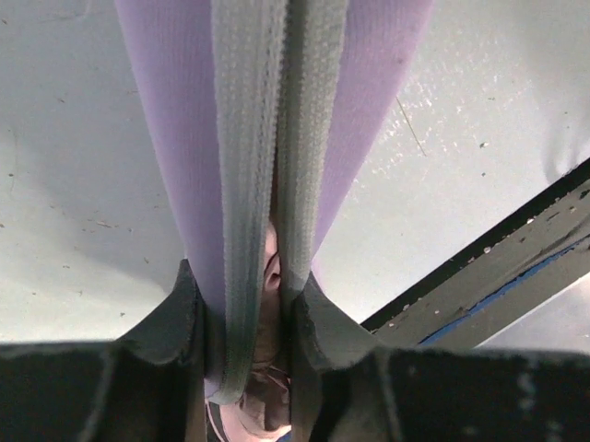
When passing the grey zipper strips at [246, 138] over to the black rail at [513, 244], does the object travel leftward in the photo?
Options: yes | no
no
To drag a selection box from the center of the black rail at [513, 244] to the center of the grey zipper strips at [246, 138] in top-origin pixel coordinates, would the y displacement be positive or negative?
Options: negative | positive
negative
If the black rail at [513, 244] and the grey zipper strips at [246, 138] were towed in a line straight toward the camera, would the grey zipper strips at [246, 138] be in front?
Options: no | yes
yes
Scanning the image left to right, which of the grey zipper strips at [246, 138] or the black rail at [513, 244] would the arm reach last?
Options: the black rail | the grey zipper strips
the black rail
